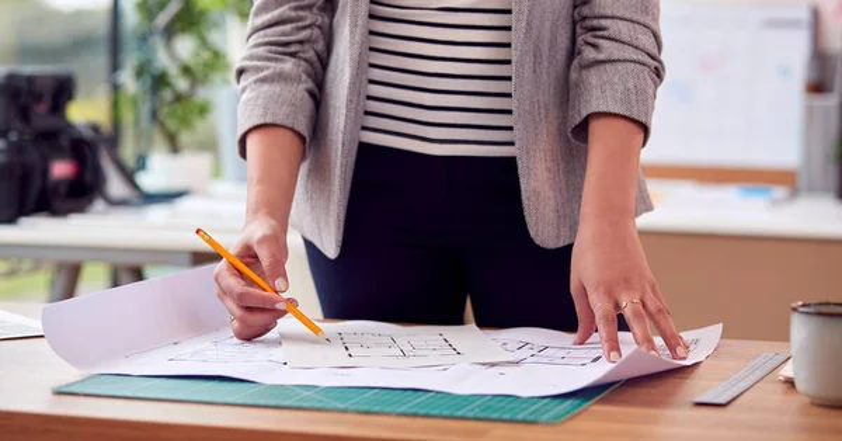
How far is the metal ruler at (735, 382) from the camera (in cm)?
179.4
